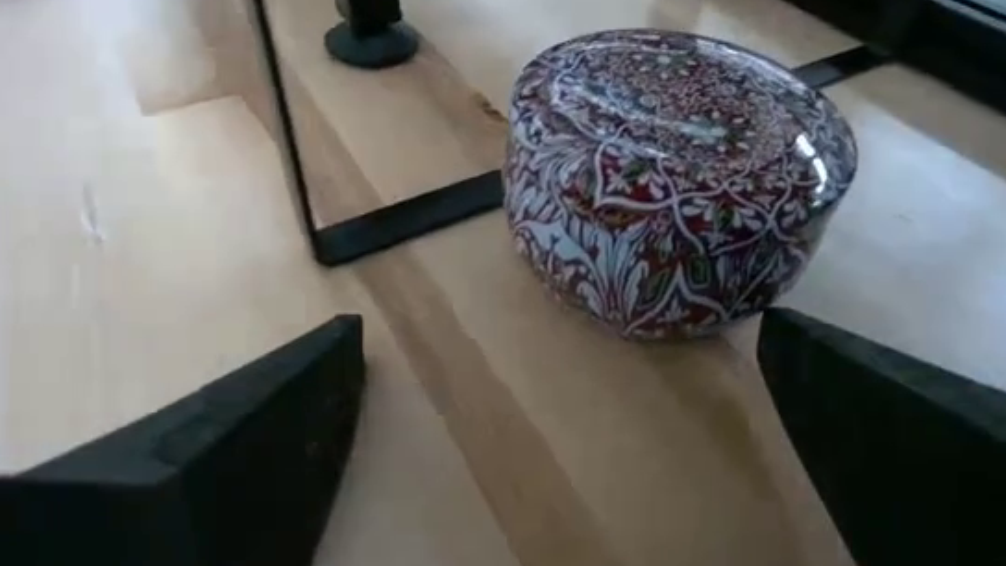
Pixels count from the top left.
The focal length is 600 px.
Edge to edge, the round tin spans 5.8 cm.
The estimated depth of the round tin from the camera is 9.0 cm.
